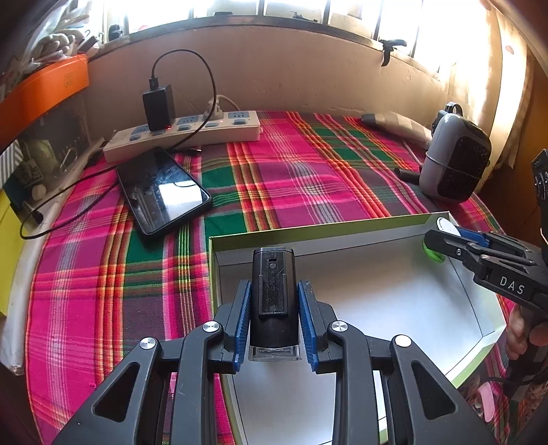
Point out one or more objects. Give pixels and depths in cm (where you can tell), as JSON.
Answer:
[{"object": "shallow white box", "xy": [394, 301], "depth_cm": 14.5}, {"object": "white power strip", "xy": [184, 133], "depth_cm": 25.5}, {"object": "grey heater", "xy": [452, 161]}, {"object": "black charger", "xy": [158, 106], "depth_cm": 22.9}, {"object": "black phone", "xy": [163, 192], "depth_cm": 19.2}]

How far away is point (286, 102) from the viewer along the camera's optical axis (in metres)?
0.405

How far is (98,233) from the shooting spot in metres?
0.163

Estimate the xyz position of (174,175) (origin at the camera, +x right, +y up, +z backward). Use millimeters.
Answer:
(-110, 63, -209)

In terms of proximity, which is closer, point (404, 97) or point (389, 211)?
point (389, 211)

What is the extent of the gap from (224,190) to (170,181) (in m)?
0.062

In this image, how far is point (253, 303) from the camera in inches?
4.23

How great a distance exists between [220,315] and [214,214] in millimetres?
119

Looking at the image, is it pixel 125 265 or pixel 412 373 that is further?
pixel 125 265

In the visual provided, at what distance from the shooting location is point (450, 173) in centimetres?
19.9

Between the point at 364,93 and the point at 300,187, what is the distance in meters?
0.401

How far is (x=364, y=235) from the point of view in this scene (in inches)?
6.54

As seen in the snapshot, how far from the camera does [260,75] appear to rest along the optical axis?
347mm

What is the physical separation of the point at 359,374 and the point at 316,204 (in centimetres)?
17.4

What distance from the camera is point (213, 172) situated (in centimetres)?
23.1

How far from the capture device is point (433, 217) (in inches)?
6.71

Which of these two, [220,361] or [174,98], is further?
[174,98]

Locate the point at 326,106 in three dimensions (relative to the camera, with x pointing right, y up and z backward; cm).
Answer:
(12.6, 30.2, -42.7)
